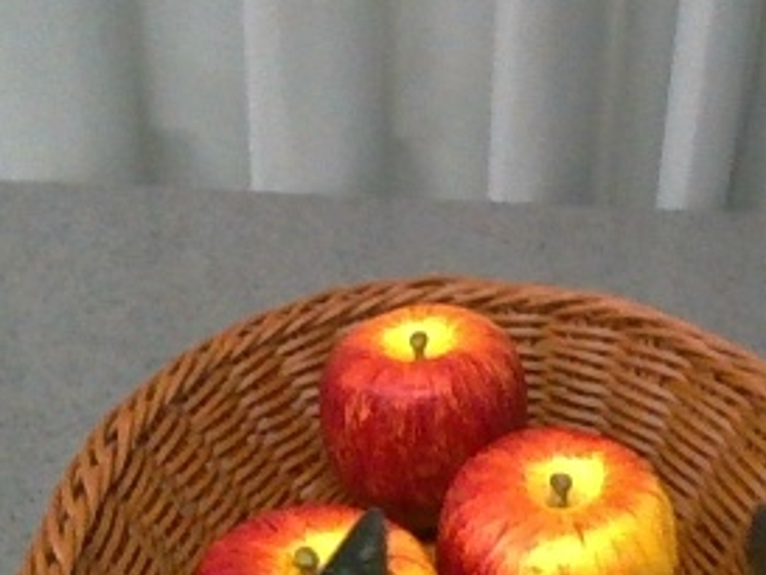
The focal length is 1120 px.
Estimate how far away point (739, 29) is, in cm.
60.8
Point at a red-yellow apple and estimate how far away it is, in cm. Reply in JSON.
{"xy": [425, 382], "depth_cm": 34.5}
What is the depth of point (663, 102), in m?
0.64
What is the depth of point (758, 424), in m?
0.36
